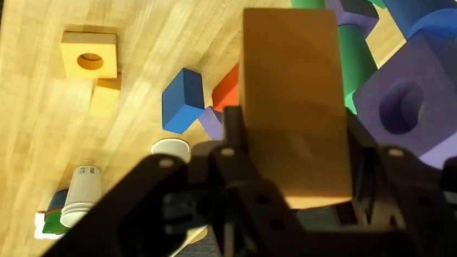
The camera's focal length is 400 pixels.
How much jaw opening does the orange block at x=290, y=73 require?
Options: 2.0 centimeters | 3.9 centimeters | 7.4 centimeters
3.9 centimeters
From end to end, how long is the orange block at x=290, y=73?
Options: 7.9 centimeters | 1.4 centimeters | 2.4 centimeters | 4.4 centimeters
7.9 centimeters
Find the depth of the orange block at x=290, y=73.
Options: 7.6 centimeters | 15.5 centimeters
15.5 centimeters
